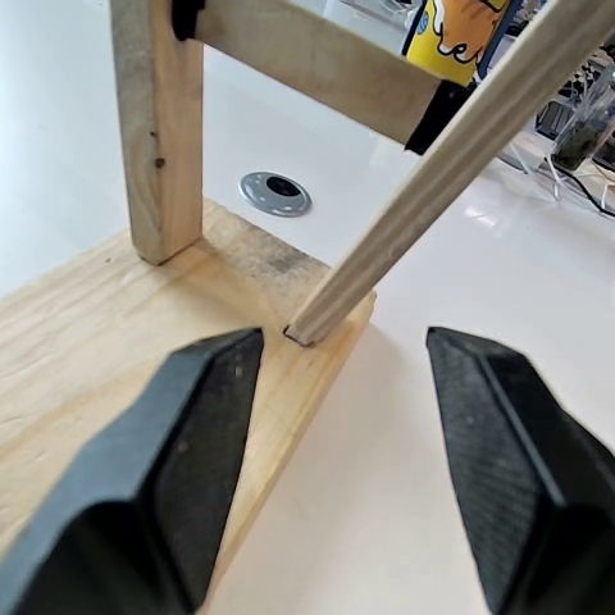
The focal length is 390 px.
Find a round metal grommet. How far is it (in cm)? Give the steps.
Location: (272, 192)
Edge pixels: (240, 182), (310, 206)
Span in pixels = √((310 − 240)² + (206 − 182)²) = 74 px
Real span ≈ 5.9 cm
Depth = focal length × real span ÷ span in pixels = 390 × 5.9 ÷ 74 = 31.1 cm
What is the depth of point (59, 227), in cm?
22.6
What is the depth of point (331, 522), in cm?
16.7
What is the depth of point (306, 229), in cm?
30.5
